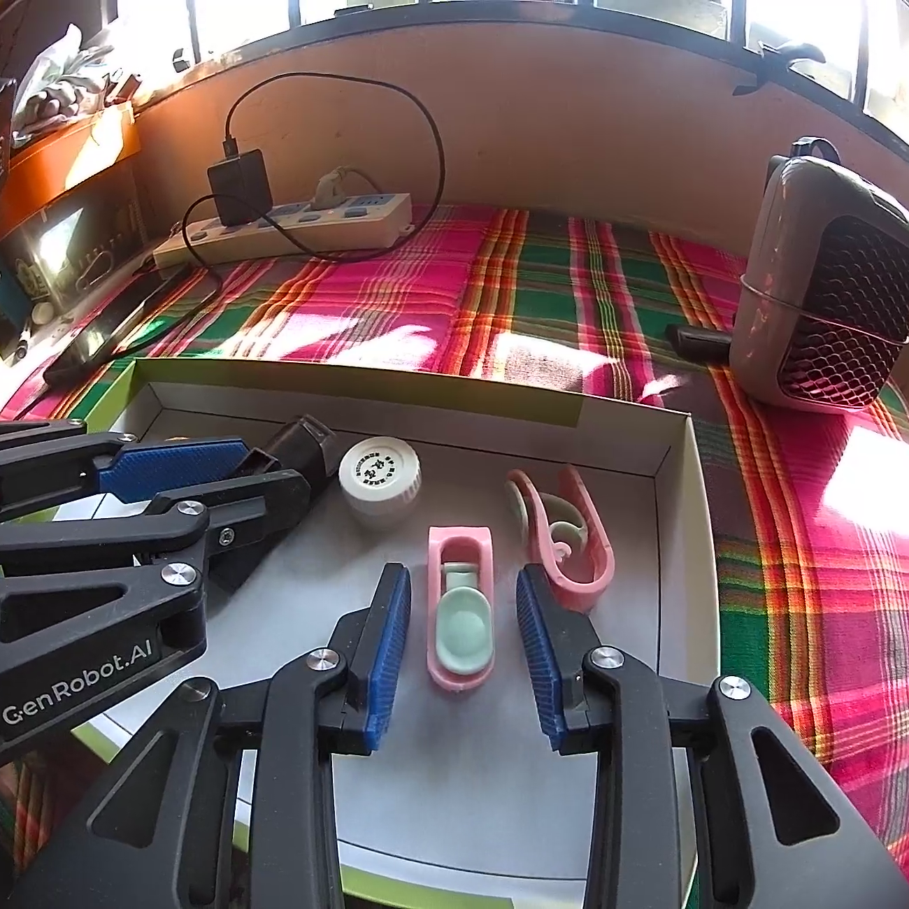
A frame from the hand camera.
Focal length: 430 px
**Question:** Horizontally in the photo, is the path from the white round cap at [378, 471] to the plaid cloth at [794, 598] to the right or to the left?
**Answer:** right

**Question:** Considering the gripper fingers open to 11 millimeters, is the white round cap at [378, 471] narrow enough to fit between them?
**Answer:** No.

